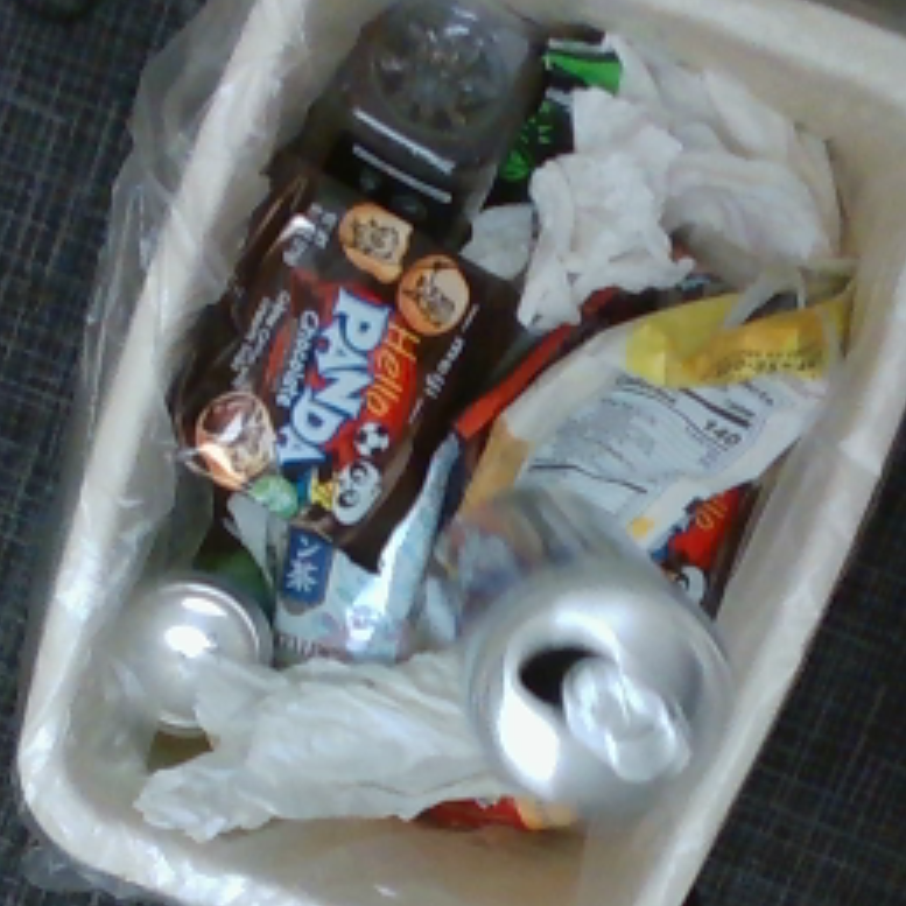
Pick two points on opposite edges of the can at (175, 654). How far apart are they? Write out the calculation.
Physical size ≈ 5.3 cm
Endpoints: (132, 698), (239, 591)
Size in the image = √((239 - 132)² + (698 - 591)²) = 151 px
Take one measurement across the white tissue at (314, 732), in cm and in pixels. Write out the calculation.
Physical size ≈ 5.3 cm
Endpoints: (307, 663), (324, 816)
Size in the image = √((324 - 307)² + (816 - 663)²) = 154 px
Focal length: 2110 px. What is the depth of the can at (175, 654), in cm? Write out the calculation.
Distance from the camera = focal length · physical size / size in the image = 2110 · 5.3 / 151 = 74.1 cm
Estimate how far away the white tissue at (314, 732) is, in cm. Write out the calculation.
Distance from the camera = focal length · physical size / size in the image = 2110 · 5.3 / 154 = 72.6 cm
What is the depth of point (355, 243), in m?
0.680
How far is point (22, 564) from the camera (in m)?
1.104
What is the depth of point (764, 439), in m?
0.642
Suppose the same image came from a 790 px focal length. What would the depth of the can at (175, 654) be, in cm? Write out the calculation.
Distance from the camera = focal length · physical size / size in the image = 790 · 5.3 / 151 = 27.7 cm
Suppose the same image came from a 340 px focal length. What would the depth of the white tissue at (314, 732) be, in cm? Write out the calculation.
Distance from the camera = focal length · physical size / size in the image = 340 · 5.3 / 154 = 11.7 cm
